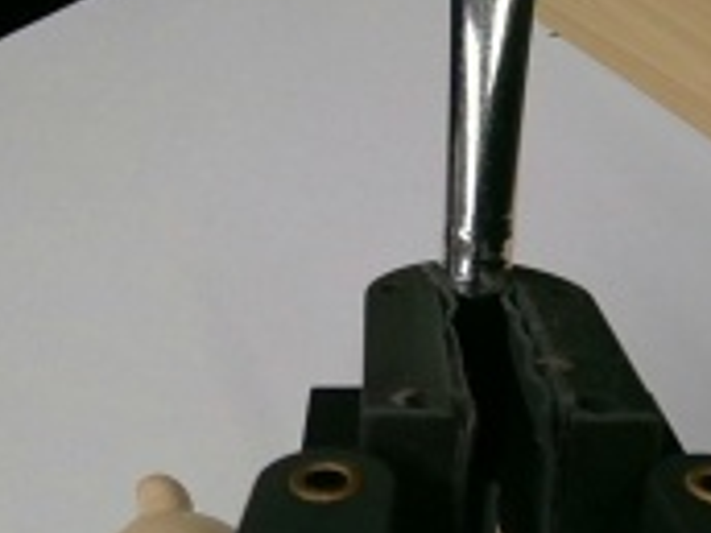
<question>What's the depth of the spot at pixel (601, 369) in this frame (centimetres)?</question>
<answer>Around 8.1 cm</answer>
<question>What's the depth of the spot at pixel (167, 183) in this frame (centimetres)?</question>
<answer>Around 34.2 cm</answer>
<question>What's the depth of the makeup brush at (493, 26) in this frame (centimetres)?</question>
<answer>Around 9.0 cm</answer>
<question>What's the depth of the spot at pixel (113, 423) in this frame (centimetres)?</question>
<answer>Around 27.0 cm</answer>
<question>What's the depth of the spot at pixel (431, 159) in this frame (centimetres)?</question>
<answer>Around 31.2 cm</answer>
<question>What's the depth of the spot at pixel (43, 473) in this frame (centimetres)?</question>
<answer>Around 26.5 cm</answer>
